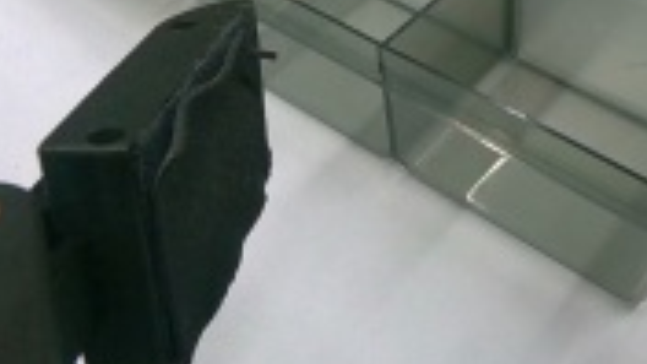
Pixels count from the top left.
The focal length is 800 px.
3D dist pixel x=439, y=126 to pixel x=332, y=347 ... 0.049 meters
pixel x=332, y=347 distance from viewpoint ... 0.165 meters
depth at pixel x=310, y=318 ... 0.170 meters
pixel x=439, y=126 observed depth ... 0.161 meters
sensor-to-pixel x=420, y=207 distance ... 0.182 meters
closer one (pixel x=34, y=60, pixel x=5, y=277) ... pixel x=5, y=277
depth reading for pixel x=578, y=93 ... 0.195 meters
